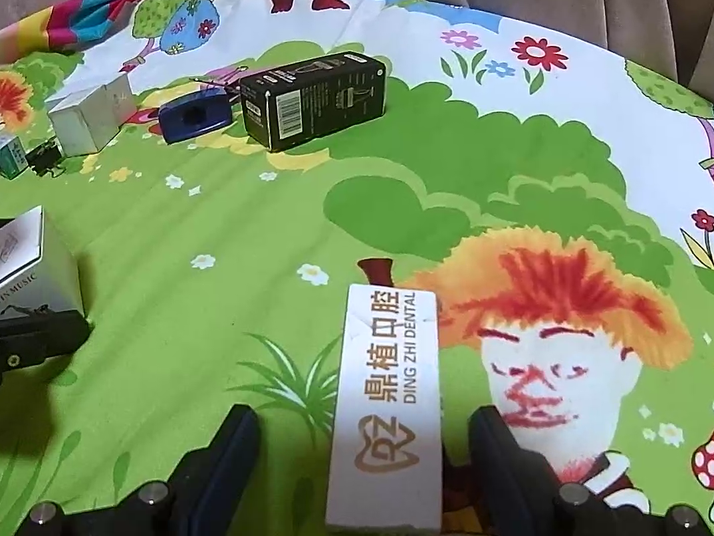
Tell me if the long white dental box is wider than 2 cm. yes
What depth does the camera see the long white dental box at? It's 11.8 cm away.
